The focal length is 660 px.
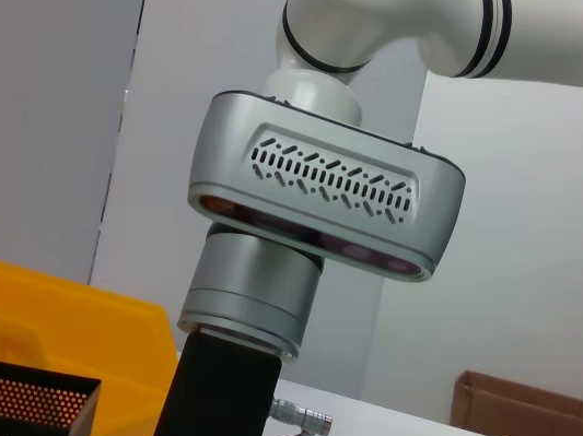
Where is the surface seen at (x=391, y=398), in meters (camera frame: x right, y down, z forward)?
(0.421, 0.765, 2.818)

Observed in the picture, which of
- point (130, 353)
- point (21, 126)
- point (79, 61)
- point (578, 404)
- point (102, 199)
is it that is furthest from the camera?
point (578, 404)

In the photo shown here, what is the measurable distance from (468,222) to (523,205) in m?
0.229

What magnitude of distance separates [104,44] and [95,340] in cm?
45.9

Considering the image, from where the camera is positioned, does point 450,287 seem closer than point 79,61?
No

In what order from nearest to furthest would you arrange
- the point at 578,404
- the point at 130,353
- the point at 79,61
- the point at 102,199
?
the point at 130,353 < the point at 79,61 < the point at 102,199 < the point at 578,404

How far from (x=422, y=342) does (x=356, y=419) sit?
2180 mm

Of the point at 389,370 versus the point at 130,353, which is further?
the point at 389,370

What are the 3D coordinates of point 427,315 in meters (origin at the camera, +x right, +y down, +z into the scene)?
(0.576, 0.414, 2.826)

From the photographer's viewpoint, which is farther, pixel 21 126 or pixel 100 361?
pixel 21 126

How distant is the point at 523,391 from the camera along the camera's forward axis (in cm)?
273.7

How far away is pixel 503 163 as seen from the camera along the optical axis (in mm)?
2726

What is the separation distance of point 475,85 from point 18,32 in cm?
228.7

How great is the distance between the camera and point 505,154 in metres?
2.721

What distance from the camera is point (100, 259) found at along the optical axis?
0.923m

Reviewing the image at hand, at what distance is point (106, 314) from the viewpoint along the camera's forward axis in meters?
0.518

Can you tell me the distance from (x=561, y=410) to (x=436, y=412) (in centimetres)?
49.3

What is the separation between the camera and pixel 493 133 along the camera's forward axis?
271.1 cm

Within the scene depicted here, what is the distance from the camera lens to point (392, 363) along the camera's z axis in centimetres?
283.1

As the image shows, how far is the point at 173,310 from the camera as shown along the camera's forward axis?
36.53 inches

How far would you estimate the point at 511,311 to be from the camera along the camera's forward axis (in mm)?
2819

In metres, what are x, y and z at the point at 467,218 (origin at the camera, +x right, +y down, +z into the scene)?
(0.730, 0.000, 2.768)

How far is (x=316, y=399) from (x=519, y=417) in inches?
75.54
